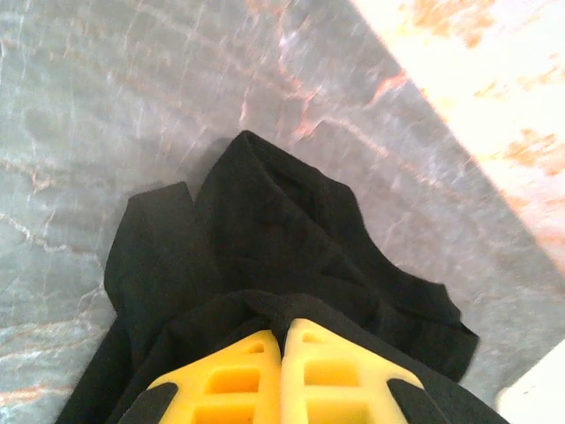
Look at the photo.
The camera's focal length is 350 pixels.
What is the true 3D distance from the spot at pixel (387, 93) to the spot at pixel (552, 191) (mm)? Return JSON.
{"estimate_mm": 186}

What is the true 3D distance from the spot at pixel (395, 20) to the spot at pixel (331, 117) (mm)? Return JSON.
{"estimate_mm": 79}

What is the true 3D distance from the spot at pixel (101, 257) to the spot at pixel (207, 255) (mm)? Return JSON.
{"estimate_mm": 47}

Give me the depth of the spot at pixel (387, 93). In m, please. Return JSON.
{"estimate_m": 0.233}

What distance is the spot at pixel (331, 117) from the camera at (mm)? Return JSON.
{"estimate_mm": 212}

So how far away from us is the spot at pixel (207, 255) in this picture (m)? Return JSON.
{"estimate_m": 0.162}

